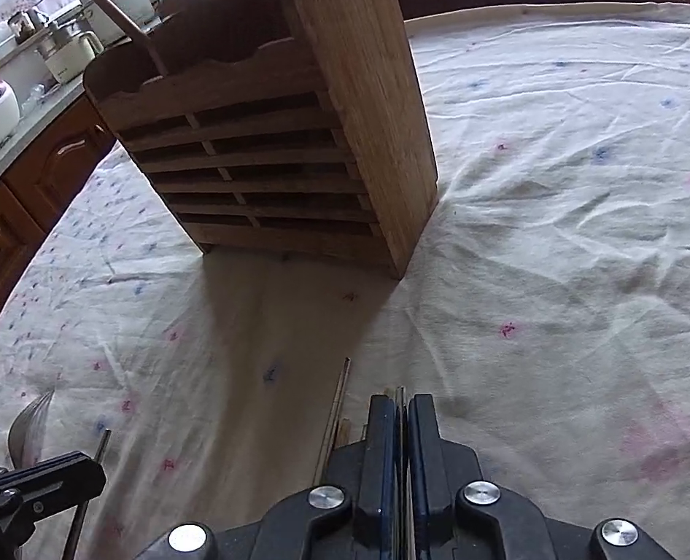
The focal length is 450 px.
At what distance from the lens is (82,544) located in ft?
0.540

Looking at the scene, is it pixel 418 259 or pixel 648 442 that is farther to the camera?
pixel 418 259

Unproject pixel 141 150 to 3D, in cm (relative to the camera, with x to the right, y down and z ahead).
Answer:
(-11.0, -6.9, 21.6)

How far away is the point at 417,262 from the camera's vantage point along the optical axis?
20.6 centimetres

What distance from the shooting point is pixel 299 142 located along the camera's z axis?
16.6cm

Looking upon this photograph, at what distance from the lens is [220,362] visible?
0.208 m

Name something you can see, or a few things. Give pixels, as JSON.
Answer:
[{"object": "dark thin chopstick", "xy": [401, 401]}]

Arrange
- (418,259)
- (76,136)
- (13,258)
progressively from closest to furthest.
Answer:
(418,259) → (13,258) → (76,136)

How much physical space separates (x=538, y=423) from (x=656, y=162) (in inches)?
6.28

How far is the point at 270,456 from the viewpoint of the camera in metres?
0.167

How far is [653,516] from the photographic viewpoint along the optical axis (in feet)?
0.332

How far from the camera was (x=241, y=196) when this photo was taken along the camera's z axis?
0.208 metres

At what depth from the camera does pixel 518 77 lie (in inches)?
11.38

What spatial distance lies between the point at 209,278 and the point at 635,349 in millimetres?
219

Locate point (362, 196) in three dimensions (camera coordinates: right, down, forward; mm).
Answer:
(7, -32, 172)

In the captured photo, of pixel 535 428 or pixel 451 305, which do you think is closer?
pixel 535 428

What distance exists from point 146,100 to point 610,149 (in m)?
0.239

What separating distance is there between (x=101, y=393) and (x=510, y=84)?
33.3cm
